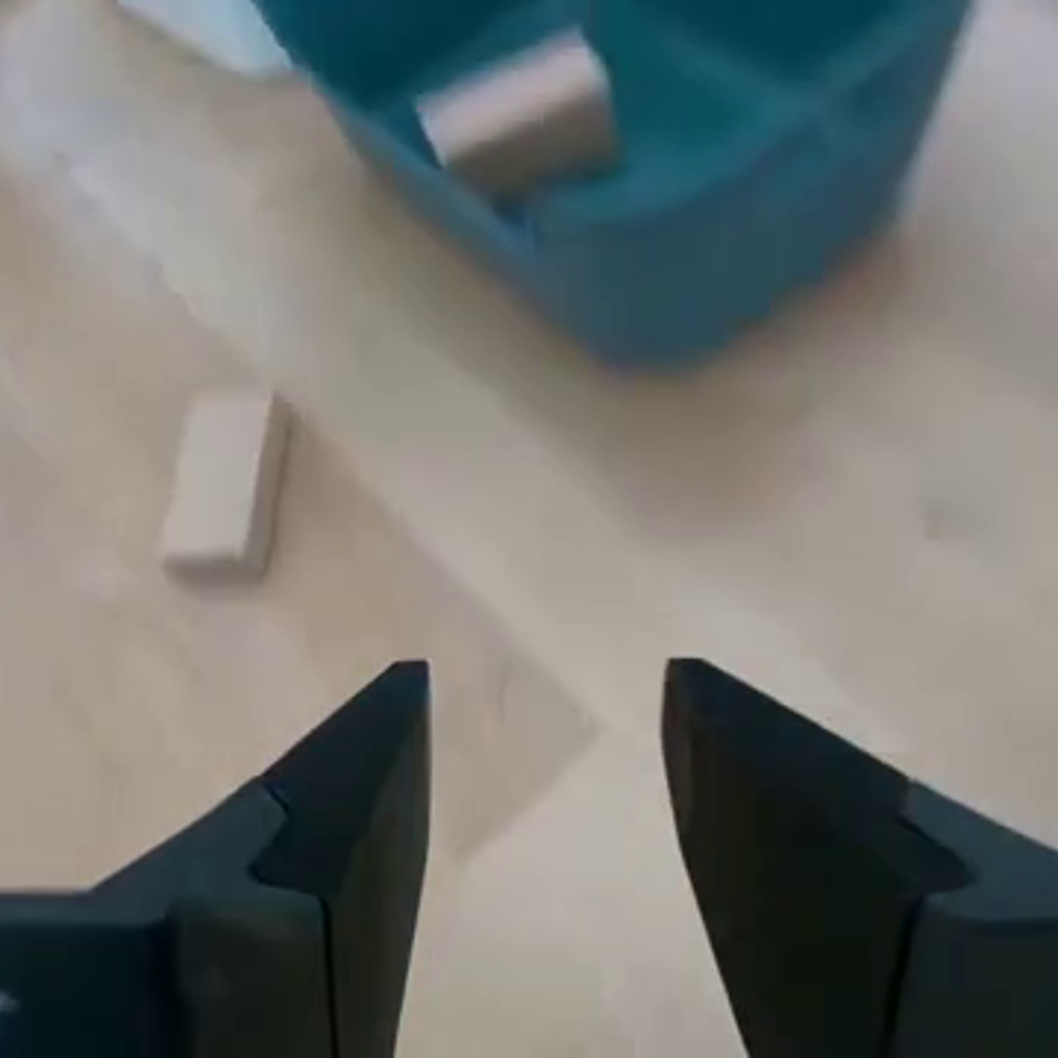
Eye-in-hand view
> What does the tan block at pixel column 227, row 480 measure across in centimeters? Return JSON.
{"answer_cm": 3.1}
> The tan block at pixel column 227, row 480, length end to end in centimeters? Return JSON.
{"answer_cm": 6.1}
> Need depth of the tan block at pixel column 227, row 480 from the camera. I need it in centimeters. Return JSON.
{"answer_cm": 28.4}
